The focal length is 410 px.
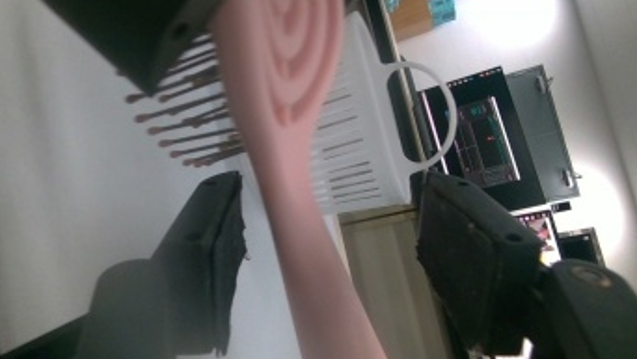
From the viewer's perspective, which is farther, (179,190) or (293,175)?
(179,190)

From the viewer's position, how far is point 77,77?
0.15 m

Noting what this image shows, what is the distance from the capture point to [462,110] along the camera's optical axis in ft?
5.91

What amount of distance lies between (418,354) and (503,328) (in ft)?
5.13

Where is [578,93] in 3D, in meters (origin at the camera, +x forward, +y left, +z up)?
(3.804, -2.362, 0.783)

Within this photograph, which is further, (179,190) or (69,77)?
(179,190)

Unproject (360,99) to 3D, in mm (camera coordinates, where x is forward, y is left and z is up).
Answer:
(242, -24, 48)

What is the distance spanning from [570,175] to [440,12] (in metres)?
2.02

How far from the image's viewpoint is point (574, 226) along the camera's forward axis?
380.6 centimetres

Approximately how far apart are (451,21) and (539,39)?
2.708ft

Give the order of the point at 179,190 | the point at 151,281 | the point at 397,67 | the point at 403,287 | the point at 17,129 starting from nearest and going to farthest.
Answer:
the point at 151,281 → the point at 17,129 → the point at 179,190 → the point at 397,67 → the point at 403,287

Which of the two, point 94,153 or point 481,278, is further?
point 94,153

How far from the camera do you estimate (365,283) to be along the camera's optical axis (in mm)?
1547

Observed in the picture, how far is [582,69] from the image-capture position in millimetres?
3799

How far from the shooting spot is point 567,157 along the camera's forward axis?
12.558 ft

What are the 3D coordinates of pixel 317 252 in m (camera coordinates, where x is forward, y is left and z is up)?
(0.092, 0.000, -0.016)

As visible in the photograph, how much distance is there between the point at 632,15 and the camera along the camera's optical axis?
3206 mm

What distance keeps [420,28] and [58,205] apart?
4.53 metres

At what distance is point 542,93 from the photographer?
389.9 centimetres

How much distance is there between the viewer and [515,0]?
13.041ft

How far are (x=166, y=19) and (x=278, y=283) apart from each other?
0.815ft

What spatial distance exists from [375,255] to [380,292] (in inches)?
5.48

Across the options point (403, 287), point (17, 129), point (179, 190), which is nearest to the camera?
point (17, 129)
